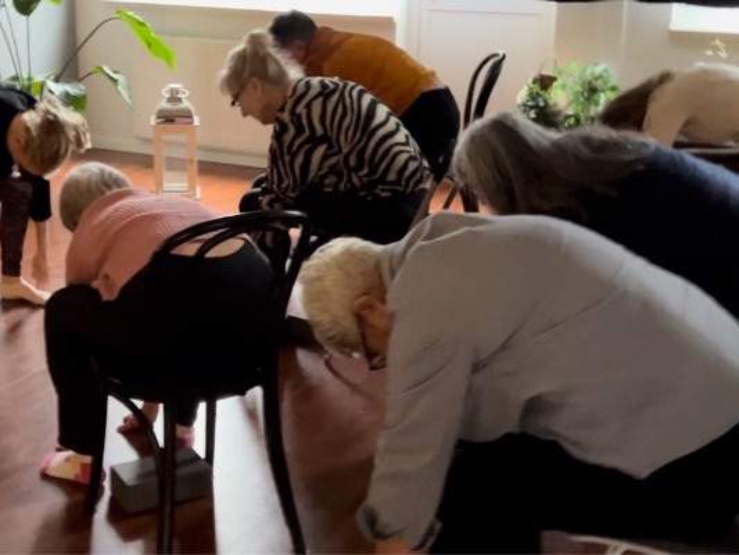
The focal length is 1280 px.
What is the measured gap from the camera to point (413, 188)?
370 cm

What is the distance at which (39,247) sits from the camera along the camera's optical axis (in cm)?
403

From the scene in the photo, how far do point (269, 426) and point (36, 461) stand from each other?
724 millimetres

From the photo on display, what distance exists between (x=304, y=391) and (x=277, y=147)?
2.36 ft

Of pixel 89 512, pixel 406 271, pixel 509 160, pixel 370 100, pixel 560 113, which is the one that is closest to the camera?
pixel 406 271

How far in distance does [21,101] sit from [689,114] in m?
1.98

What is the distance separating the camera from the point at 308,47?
14.9 ft

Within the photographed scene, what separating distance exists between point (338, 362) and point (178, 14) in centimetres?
328

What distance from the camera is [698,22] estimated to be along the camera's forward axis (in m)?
5.34

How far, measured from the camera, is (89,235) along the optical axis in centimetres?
274

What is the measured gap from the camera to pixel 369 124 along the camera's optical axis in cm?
363

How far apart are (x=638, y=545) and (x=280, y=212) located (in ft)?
2.83

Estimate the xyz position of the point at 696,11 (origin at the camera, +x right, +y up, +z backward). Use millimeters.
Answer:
(1345, 1094, -5359)

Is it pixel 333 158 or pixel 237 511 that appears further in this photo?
pixel 333 158

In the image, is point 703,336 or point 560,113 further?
point 560,113

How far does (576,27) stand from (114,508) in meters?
3.29

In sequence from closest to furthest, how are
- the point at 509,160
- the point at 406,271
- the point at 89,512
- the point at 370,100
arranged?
1. the point at 406,271
2. the point at 509,160
3. the point at 89,512
4. the point at 370,100

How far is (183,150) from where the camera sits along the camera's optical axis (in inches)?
261

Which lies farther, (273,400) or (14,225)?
(14,225)

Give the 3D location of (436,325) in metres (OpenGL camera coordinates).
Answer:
(0.10, -0.07, -1.87)

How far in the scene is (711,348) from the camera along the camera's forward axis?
1.94m

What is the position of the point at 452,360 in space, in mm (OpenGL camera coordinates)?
(121, -120, -1874)

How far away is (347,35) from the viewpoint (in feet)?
14.8
